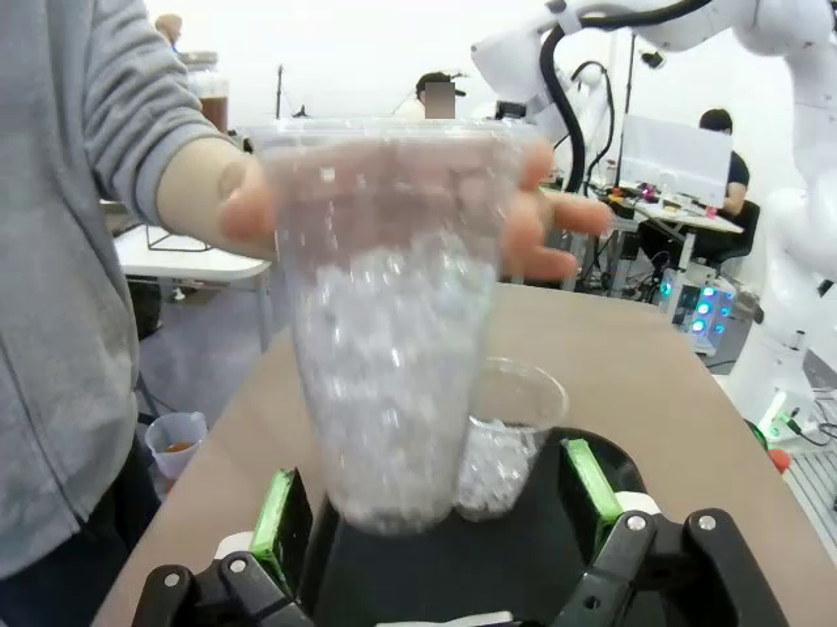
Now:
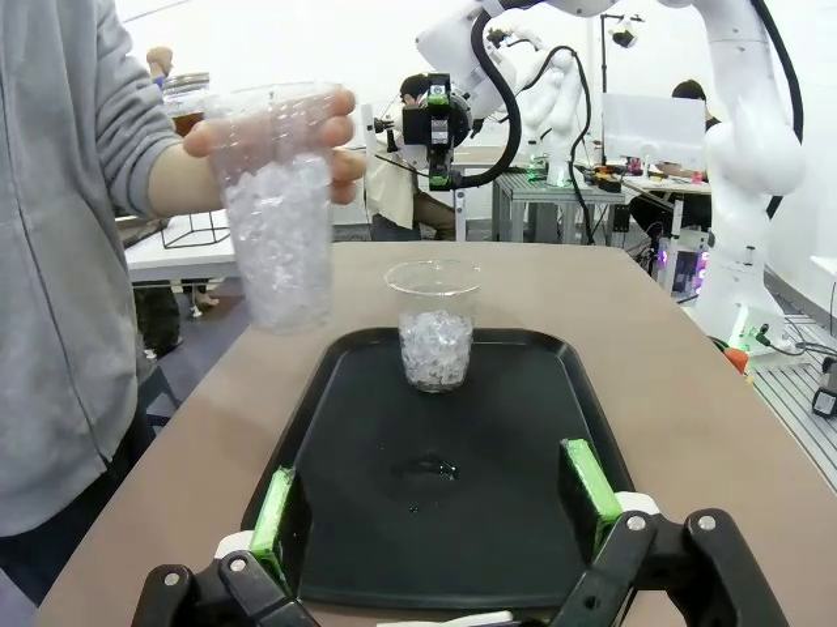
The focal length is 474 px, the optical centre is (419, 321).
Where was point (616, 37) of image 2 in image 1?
[645, 57]
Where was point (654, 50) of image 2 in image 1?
[680, 73]
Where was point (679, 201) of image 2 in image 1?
[691, 235]
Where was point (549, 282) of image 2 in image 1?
[592, 353]
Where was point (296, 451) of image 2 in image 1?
[314, 603]
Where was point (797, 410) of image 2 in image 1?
[819, 507]
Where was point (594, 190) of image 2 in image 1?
[606, 213]
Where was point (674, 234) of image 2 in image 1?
[681, 267]
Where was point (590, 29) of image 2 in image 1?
[615, 45]
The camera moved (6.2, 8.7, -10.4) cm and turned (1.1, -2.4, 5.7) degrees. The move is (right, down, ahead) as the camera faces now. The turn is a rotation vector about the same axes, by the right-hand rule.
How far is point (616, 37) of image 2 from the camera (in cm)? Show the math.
Match in image 1: (645, 57)
Lens distortion: too large to triangulate
Estimated depth: about 222.9 cm
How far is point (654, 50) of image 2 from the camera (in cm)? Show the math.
Match in image 1: (680, 73)
Lens distortion: too large to triangulate
Estimated depth: about 287.5 cm
